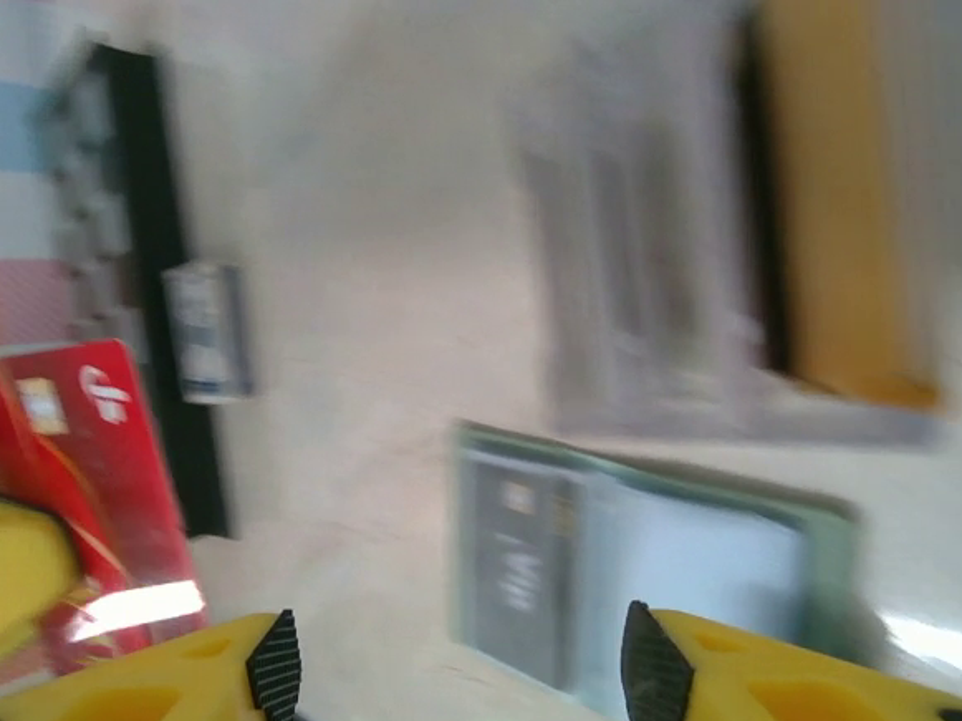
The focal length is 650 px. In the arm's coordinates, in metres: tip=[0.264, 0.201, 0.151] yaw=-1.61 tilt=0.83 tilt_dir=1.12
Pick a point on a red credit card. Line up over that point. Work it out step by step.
Red credit card: pixel (57, 421)
Where the gripper would land: (797, 461)
Offset right in the image ≈ -0.080 m
Offset up in the image ≈ 0.026 m
Image right, in the arm's axes = (cos(yaw), sin(yaw)) = (cos(-1.61), sin(-1.61)) = (-0.039, -0.999)
Image up, in the arm's axes = (-sin(yaw), cos(yaw)) = (0.999, -0.039)
Move = offset right × image right + offset up × image up = -0.080 × (-0.039, -0.999) + 0.026 × (0.999, -0.039) = (0.029, 0.079) m
New position = tip + move = (0.264, 0.201) + (0.029, 0.079) = (0.293, 0.280) m
Length of the move = √(0.029² + 0.079²) = 0.084 m
Lined up already (within 0.02 m)? 0.084 ≥ 0.02, so no
